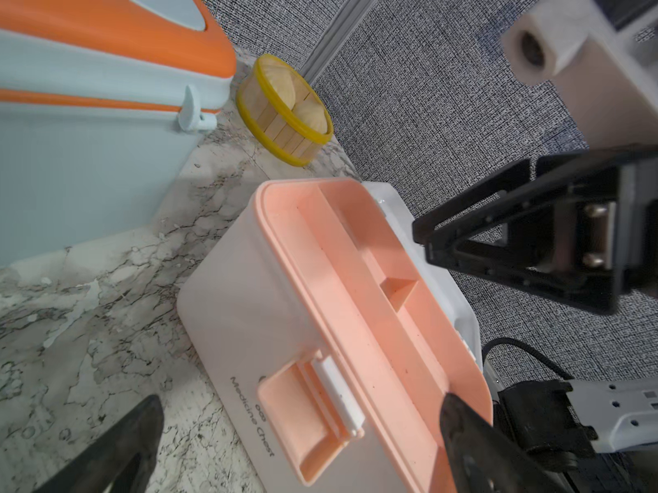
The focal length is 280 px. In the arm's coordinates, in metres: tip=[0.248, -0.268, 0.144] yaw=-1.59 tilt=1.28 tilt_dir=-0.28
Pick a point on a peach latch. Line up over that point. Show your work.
Peach latch: pixel (302, 410)
Going straight down, the gripper lands at: (157, 451)
Offset right in the picture ≈ 0.020 m
Offset up in the picture ≈ 0.004 m
Picture right, in the arm's axes = (cos(yaw), sin(yaw)) = (cos(-1.59), sin(-1.59)) = (-0.019, -1.000)
Picture up, in the arm's axes = (-sin(yaw), cos(yaw)) = (1.000, -0.019)
Move = offset right × picture right + offset up × picture up = 0.020 × (-0.019, -1.000) + 0.004 × (1.000, -0.019) = (0.004, -0.020) m
Goal = tip + move = (0.248, -0.268) + (0.004, -0.020) = (0.252, -0.288) m
Length of the move = √(0.004² + (-0.020)²) = 0.02040 m
Lined up already (within 0.02 m)? 0.02040 ≥ 0.02, so no
